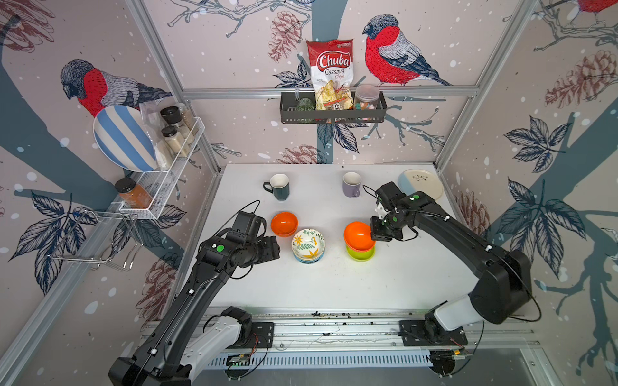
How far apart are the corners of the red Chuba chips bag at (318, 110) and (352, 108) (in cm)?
14.2
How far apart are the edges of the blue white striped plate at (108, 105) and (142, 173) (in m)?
0.204
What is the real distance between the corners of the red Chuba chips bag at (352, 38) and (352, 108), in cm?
23.7
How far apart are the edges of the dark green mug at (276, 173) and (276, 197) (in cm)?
10.6
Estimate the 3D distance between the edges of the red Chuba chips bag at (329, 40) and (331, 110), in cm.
22.9
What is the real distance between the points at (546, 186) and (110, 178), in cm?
125.4
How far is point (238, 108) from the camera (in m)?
1.036
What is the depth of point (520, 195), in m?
0.783
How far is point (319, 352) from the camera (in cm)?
72.1
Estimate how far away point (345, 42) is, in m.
0.826
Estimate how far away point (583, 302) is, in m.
0.607
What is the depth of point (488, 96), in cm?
93.2
